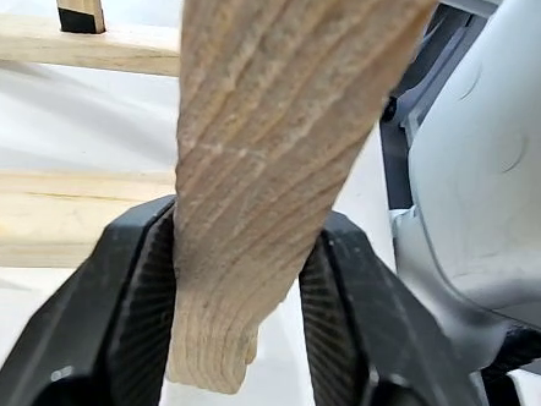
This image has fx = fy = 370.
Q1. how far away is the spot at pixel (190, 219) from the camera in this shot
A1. 3 in

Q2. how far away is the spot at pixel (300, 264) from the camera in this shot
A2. 3 in

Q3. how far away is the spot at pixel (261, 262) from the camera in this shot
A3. 3 in

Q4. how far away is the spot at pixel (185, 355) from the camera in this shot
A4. 4 in

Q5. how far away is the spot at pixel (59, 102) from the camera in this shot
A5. 9 in

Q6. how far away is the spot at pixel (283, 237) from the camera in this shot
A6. 3 in

